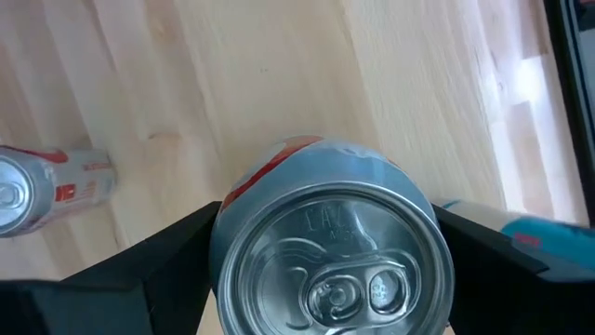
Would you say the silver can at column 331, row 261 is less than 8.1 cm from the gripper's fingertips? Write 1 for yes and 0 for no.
1
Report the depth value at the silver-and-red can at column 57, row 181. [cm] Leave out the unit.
21.6
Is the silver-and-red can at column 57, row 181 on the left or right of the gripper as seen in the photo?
left
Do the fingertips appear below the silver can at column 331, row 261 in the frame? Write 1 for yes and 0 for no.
0
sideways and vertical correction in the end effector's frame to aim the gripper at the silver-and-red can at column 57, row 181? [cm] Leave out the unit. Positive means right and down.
-18.4, 2.9
